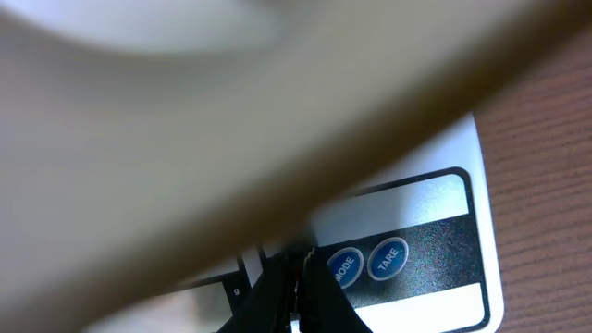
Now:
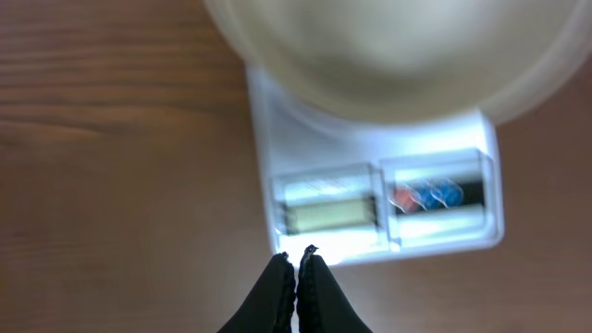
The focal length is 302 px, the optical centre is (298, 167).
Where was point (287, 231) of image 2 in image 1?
out of view
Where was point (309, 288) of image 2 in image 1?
on the gripper
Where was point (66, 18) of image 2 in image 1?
out of view
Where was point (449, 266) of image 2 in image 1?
out of view
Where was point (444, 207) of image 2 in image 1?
[381, 287]
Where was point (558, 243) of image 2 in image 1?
out of view
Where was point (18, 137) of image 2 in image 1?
out of view
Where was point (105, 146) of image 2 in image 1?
out of view
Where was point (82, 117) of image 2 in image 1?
out of view
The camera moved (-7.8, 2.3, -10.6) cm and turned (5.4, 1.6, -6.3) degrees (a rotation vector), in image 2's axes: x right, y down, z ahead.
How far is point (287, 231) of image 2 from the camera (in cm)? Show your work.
Same point in image 1: out of view, so can't triangulate
Estimated depth: about 19.9 cm
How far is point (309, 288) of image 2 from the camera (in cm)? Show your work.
Same point in image 1: it moves with the camera, so can't triangulate
Estimated depth: about 7.2 cm
